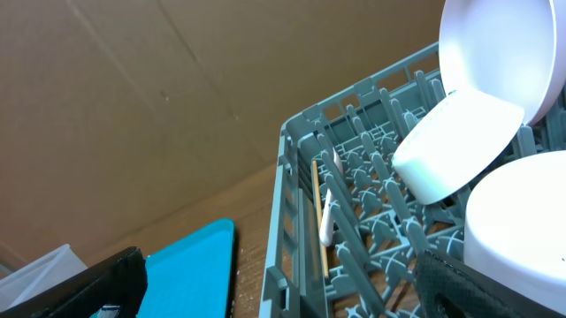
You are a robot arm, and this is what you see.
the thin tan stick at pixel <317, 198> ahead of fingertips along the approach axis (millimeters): 272
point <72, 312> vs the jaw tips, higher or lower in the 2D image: lower
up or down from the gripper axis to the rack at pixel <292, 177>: down
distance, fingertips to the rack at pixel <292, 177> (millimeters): 280
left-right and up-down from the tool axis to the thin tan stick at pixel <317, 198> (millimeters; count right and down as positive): 51, 148
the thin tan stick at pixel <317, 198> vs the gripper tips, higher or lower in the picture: higher
